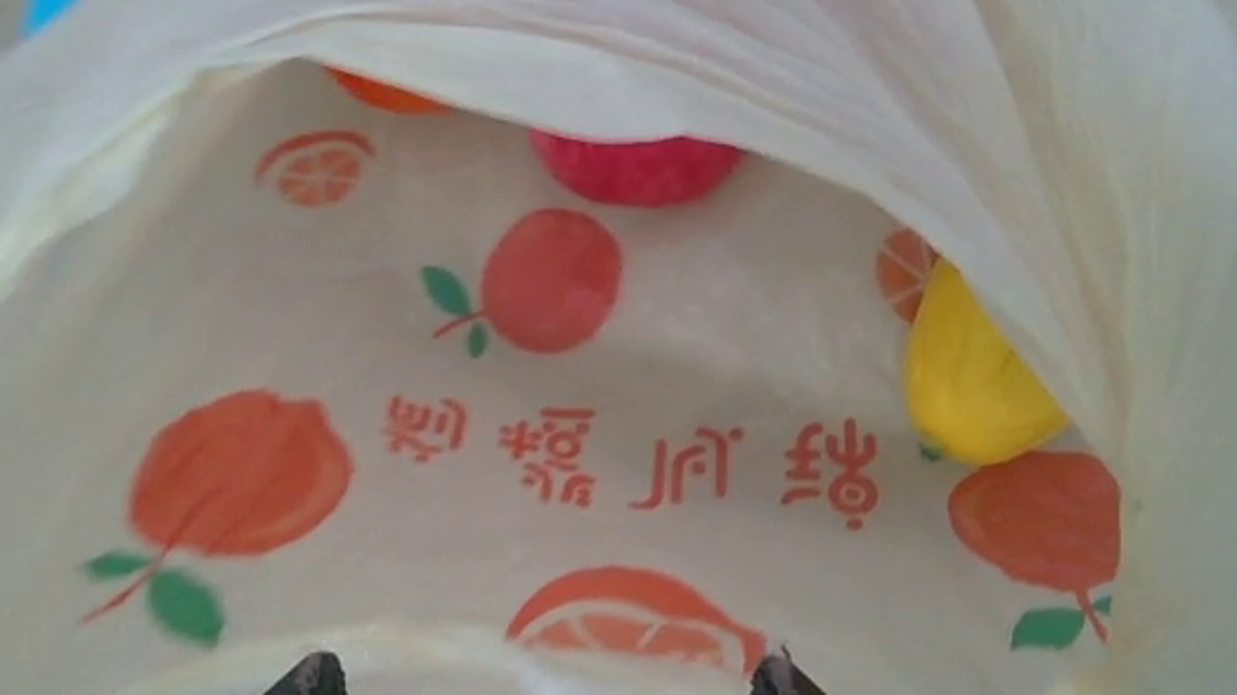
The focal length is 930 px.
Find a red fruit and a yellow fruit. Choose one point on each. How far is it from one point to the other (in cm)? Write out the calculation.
Red fruit: at (639, 169), depth ~ 25.7 cm
Yellow fruit: at (973, 381), depth ~ 21.1 cm
Offset in the image plane ~ 9.2 cm
Depth offset = 25.7 - 21.1 = 4.6 cm
Straight-line distance = sqrt(offset in the image plane**2 + depth offset**2) = sqrt(9.2**2 + 4.6**2) = 10.3 cm
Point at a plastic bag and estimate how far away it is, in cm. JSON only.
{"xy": [571, 471], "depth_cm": 27.2}
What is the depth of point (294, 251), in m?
0.316
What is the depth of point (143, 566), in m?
0.311
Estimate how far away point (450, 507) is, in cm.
28.2
